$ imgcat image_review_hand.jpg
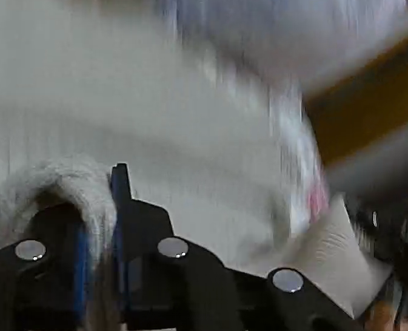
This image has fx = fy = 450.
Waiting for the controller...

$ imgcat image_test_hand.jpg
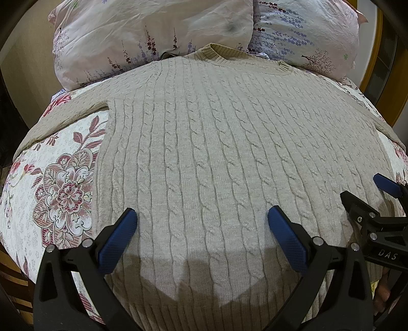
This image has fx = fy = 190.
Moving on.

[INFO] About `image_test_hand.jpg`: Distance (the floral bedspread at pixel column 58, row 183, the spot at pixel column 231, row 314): 20.5 centimetres
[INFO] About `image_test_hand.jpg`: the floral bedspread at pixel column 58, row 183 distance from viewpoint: 14.3 centimetres
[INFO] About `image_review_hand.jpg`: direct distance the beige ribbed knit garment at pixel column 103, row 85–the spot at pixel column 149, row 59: 9.8 centimetres
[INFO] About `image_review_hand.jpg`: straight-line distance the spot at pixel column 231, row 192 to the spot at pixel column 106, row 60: 18.5 centimetres
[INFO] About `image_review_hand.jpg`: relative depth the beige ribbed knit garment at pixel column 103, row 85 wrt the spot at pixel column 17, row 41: 6.4 centimetres
